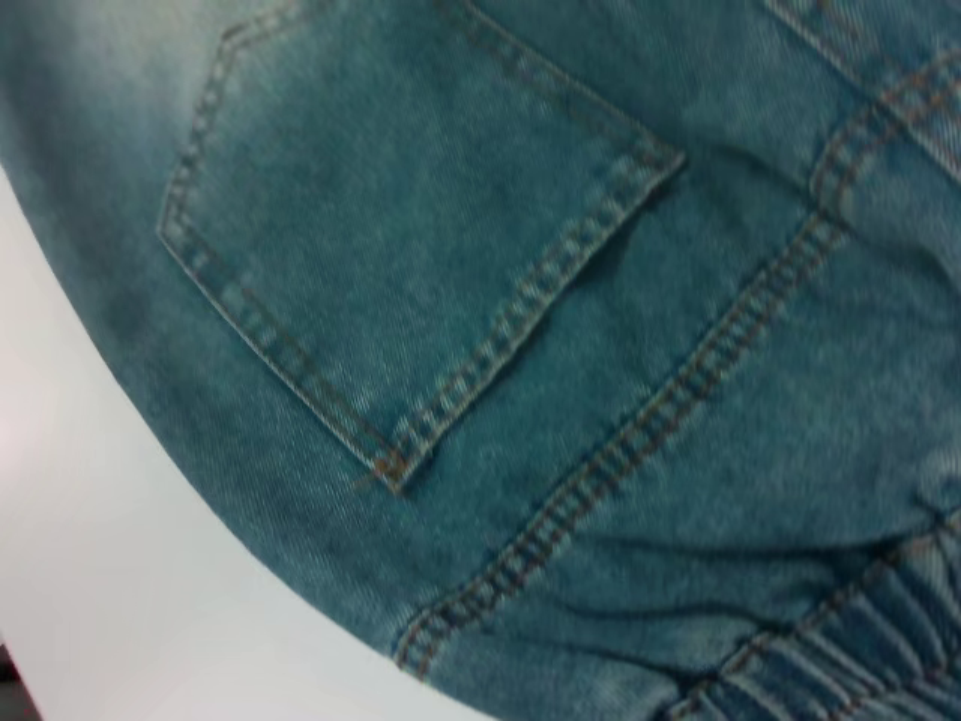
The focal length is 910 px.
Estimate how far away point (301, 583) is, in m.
0.246
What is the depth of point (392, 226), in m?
0.262
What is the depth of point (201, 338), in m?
0.272
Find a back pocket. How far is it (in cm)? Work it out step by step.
Position in the image: (422, 256)
Edge pixels: (244, 338), (509, 34)
Size in pixels = sqrt((509 - 244)^2 + (338 - 34)^2) = 403 px
Physical size ≈ 11.7 cm
Depth = focal length * physical size / size in pixels = 910 * 11.7 / 403 = 26.4 cm
